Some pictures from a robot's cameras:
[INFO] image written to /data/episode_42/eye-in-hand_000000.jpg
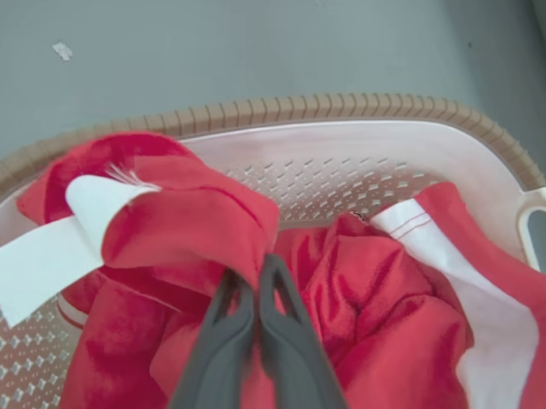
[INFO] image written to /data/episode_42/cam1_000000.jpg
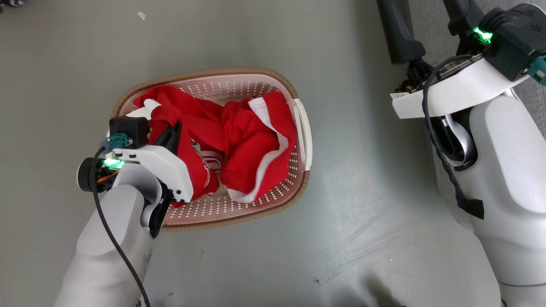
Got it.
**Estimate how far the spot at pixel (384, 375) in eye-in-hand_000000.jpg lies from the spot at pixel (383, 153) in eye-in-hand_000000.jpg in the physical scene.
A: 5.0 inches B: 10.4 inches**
A

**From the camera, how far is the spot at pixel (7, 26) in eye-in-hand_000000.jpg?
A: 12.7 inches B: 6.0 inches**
A

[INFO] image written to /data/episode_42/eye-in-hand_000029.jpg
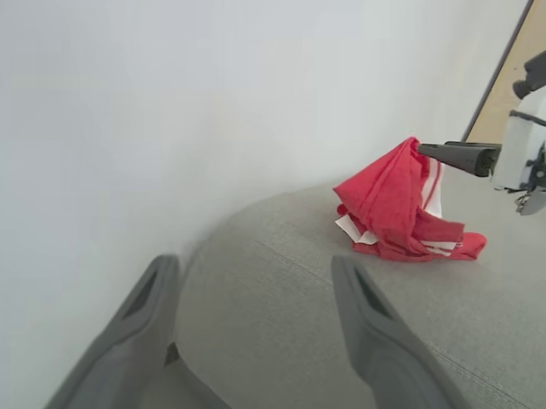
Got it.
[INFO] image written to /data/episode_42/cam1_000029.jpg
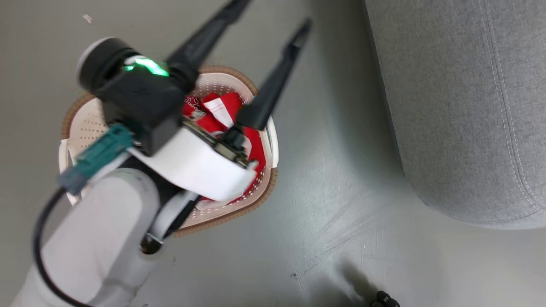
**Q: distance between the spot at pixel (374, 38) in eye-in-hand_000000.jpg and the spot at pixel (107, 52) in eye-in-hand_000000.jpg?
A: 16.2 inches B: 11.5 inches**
B

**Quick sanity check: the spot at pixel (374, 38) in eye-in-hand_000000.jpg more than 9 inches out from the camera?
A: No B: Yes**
B

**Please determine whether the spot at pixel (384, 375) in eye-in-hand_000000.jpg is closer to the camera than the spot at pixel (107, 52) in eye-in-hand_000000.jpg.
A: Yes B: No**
A

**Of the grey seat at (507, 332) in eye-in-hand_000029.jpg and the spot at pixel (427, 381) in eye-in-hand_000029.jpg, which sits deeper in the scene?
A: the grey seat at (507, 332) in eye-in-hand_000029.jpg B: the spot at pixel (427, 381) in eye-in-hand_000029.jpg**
A

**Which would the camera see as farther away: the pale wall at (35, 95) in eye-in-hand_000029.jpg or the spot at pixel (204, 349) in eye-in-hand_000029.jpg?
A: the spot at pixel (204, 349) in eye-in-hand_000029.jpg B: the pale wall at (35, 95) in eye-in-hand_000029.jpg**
A

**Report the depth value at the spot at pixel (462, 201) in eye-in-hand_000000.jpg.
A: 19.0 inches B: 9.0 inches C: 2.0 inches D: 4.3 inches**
B

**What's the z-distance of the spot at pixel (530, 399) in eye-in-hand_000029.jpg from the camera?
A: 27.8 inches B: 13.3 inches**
B

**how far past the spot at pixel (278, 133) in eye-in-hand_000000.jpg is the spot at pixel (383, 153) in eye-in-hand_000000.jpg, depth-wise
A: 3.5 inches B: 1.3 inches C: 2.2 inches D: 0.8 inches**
B

